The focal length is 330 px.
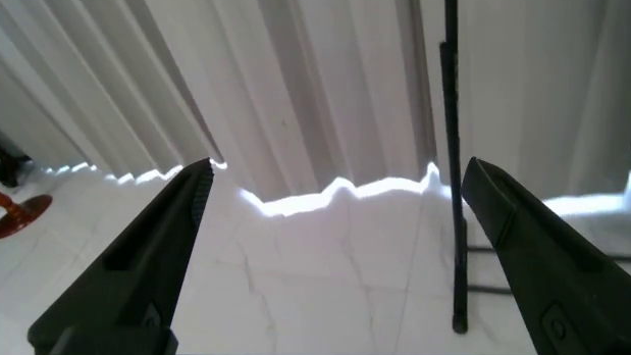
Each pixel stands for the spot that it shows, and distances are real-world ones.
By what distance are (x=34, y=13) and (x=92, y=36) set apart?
0.29 m

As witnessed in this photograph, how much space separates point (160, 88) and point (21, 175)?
1.98 metres

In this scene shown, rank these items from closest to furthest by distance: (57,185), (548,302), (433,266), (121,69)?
(548,302) < (433,266) < (121,69) < (57,185)

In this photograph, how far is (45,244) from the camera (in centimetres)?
182.1

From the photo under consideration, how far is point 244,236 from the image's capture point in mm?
1403

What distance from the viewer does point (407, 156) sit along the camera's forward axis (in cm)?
126.4

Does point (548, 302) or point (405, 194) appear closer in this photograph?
point (548, 302)

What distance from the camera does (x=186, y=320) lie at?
3.899ft

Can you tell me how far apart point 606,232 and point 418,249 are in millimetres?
535

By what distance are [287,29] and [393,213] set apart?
0.74 metres

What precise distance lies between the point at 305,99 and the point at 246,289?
0.72 meters

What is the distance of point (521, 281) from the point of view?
15.1 centimetres

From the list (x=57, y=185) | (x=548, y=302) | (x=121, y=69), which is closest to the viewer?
(x=548, y=302)

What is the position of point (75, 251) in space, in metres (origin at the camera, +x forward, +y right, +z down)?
(1.682, -1.248, 0.385)

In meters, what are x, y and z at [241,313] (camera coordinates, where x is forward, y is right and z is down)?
(1.146, -0.262, 0.476)

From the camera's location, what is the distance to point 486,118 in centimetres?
102.5

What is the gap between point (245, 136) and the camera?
1.34 m

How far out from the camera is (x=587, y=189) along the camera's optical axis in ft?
3.39

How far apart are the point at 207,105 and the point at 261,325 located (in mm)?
834

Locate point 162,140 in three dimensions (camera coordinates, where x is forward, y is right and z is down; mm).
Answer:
(1827, -857, -208)

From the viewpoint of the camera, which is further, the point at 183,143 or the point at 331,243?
the point at 183,143

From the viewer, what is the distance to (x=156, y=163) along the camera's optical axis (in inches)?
76.16

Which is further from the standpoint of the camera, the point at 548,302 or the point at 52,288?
the point at 52,288
